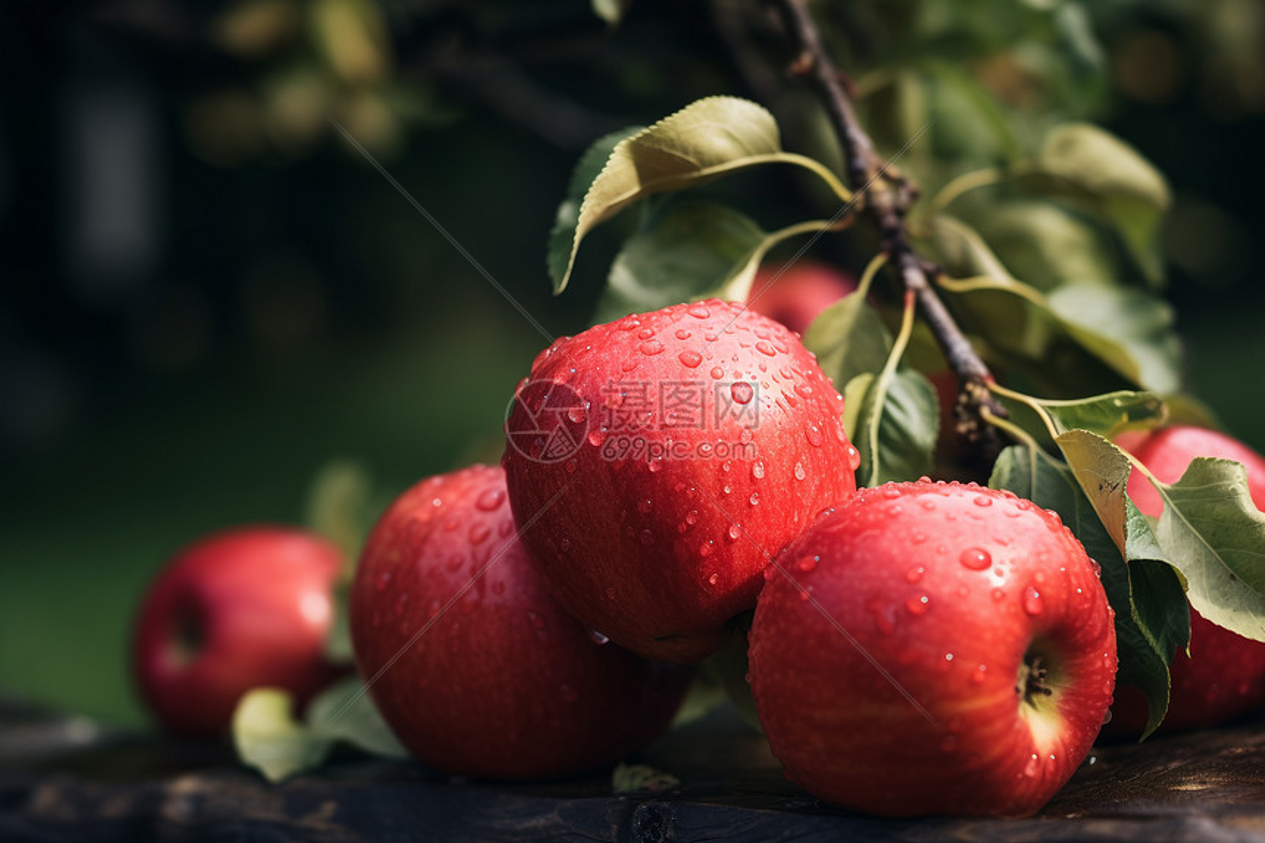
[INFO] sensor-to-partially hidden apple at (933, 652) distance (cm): 33.7
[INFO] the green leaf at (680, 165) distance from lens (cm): 42.4
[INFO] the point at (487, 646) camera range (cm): 41.2
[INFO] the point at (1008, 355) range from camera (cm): 48.4
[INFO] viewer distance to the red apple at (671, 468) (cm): 36.6
